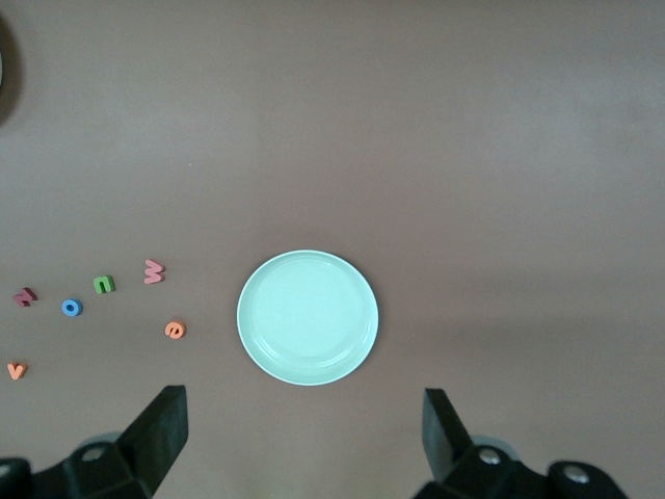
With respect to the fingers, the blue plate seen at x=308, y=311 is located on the left.
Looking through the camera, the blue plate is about 58.2 centimeters away.
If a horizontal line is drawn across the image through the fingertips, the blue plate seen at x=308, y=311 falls above it.
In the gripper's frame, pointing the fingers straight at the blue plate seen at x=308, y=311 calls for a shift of 2.4 centimeters to the left and 7.5 centimeters down.
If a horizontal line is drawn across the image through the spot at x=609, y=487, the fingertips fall above it.
